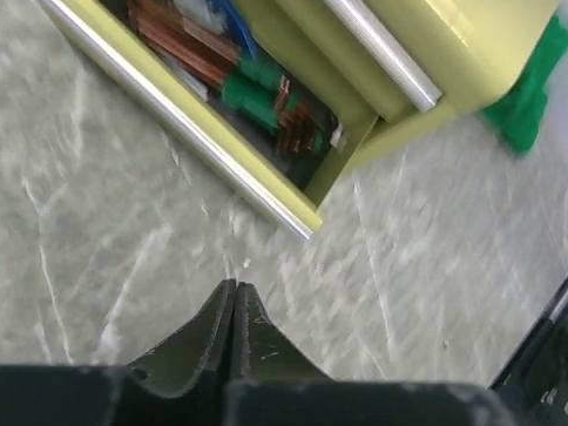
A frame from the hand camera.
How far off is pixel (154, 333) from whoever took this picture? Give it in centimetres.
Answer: 31.5 cm
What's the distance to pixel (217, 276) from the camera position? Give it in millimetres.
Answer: 354 mm
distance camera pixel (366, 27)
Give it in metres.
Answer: 0.308 m
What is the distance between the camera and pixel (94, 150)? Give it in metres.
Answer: 0.326 m
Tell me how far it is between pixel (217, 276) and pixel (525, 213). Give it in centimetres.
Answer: 46.3 cm
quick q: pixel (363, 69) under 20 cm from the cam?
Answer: no
